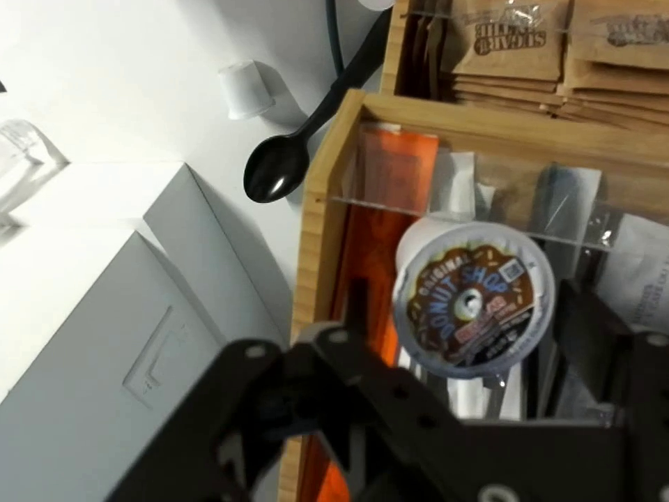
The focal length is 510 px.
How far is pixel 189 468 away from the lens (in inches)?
3.28

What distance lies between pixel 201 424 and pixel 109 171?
0.669 m

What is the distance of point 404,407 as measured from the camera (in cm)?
9.0

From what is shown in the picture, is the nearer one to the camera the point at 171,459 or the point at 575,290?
the point at 171,459

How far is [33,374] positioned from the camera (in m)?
0.507

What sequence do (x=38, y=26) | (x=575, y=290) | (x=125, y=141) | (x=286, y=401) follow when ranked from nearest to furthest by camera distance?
(x=286, y=401) < (x=575, y=290) < (x=38, y=26) < (x=125, y=141)

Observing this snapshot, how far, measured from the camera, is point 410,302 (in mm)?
153

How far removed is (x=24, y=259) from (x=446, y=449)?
0.678 m

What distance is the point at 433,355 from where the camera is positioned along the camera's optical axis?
0.157m

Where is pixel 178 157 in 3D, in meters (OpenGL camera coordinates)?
(-0.194, 0.117, -0.652)

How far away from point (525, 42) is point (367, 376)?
0.229m

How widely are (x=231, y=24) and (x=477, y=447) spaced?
0.498 metres

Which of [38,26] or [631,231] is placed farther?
[38,26]

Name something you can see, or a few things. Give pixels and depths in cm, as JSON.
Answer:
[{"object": "orange packet", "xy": [369, 265], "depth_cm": 19.7}, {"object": "wooden side wall", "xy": [312, 259], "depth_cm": 17.2}]

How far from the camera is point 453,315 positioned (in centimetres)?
15.3

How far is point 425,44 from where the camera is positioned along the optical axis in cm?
26.9

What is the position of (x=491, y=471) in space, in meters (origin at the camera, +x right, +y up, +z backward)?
(0.023, -0.032, -0.072)

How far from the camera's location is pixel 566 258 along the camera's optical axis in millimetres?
184
